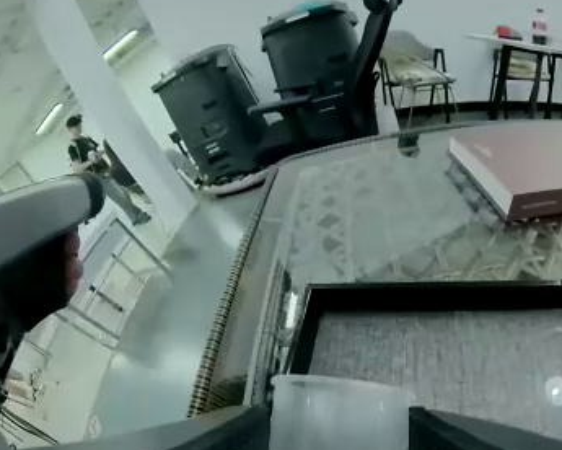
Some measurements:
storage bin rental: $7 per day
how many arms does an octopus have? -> eight arms
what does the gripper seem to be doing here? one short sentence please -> it seems to be holding or handling a whitish translucent item at the edge of the table.
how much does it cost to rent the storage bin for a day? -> it costs $7 per day.
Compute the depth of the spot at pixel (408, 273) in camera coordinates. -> Approx. 7.3 in.
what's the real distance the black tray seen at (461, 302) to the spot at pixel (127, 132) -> Approx. 85.5 in.
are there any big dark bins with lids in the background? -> yes, there are
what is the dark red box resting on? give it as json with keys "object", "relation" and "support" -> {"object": "dark red box", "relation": "on", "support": "glass-topped table"}
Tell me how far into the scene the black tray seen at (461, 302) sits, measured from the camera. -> Approx. 4.8 in.
